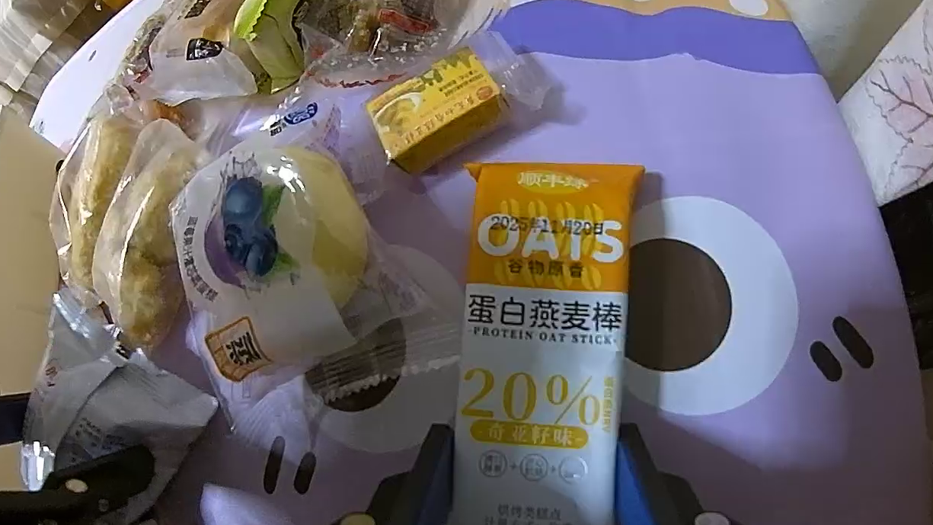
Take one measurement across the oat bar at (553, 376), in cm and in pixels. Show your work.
Physical span ≈ 3.9 cm
Edge pixels: (460, 372), (621, 380)
Apparent span = sqrt((621 - 460)^2 + (380 - 372)^2) = 161 px
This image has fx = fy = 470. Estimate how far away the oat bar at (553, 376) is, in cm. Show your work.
Depth = focal length * physical span / apparent span = 470 * 3.9 / 161 = 11.4 cm
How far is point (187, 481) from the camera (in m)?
0.14
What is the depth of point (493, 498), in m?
0.11
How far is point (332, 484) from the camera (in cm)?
13.8
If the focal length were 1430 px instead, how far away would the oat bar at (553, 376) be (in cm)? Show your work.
Depth = focal length * physical span / apparent span = 1430 * 3.9 / 161 = 34.6 cm
